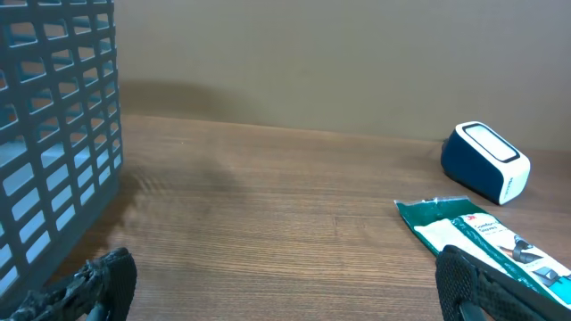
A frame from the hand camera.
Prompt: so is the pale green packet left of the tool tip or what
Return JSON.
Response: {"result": false}

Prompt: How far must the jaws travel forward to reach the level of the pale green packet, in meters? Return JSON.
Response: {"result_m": 0.236}

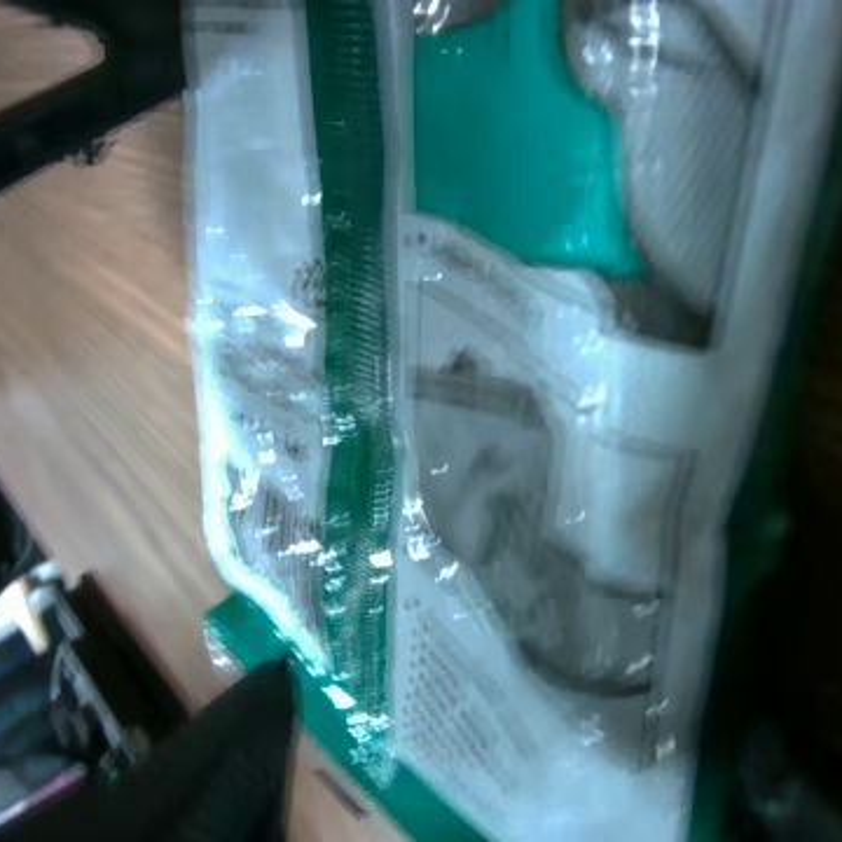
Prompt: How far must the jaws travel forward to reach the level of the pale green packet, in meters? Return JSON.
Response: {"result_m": 0.012}

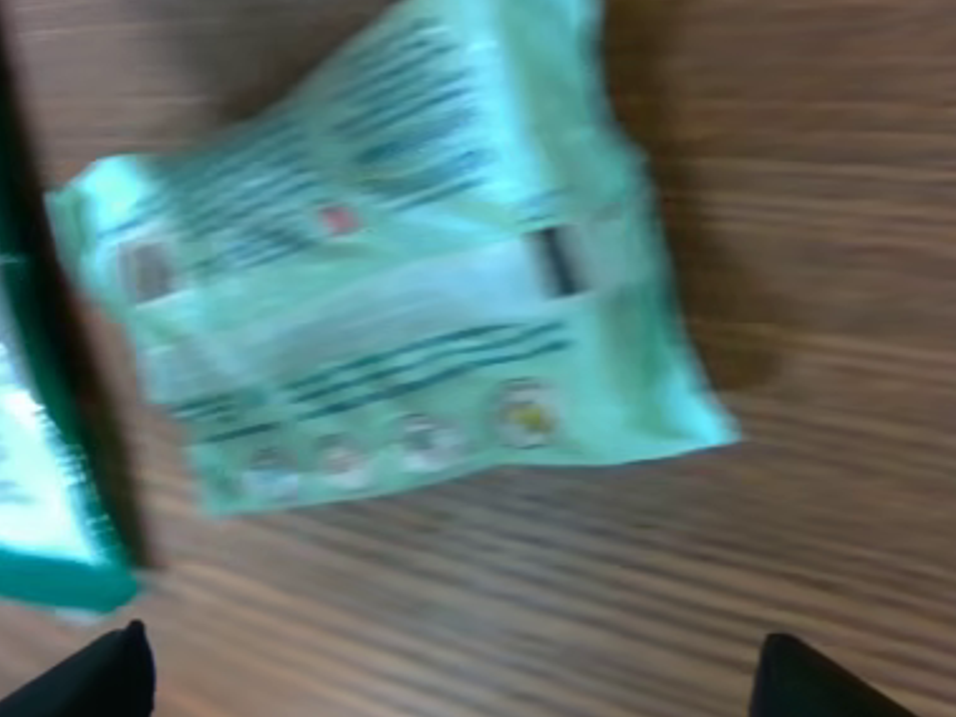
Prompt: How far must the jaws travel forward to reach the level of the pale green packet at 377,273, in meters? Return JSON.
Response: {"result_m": 0.056}

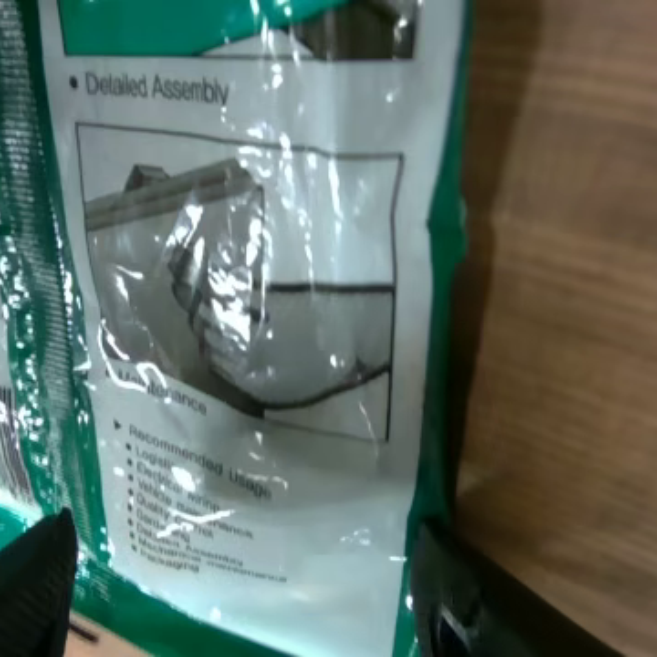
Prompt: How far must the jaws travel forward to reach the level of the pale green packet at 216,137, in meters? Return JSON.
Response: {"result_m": 0.012}

